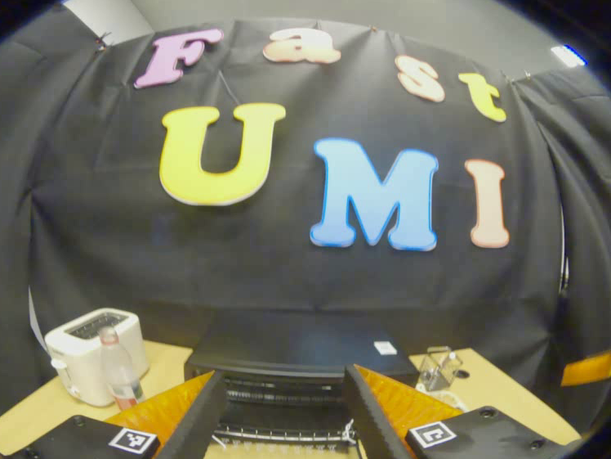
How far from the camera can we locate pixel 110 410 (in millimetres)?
286

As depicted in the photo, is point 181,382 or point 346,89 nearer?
point 181,382

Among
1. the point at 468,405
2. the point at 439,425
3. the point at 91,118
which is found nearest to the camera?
the point at 439,425

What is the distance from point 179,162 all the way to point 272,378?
2.006 ft

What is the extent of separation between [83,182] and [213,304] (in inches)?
23.39

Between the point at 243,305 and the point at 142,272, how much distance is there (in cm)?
30.6

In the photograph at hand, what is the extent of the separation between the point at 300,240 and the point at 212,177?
0.932ft

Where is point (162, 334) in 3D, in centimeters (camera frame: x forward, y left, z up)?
(62.8, 42.0, -34.3)

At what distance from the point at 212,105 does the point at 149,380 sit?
0.834 m

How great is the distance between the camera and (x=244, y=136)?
63.8 centimetres

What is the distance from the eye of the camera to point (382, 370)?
0.314 m

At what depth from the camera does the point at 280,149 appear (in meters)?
0.649

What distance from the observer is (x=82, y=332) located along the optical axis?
0.334m

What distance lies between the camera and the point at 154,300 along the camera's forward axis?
0.617 meters

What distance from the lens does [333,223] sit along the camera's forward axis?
2.140 ft

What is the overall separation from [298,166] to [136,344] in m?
0.622

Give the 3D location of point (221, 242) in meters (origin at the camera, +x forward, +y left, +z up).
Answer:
(0.625, 0.207, -0.034)

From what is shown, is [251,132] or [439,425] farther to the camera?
[251,132]

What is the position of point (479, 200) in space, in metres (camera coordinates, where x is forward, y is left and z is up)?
(0.678, -0.537, 0.117)

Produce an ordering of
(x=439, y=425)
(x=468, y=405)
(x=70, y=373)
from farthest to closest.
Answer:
(x=468, y=405) → (x=70, y=373) → (x=439, y=425)

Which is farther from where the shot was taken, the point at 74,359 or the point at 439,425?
the point at 74,359

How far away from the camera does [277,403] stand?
0.372 metres

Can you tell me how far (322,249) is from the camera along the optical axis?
64.5 centimetres
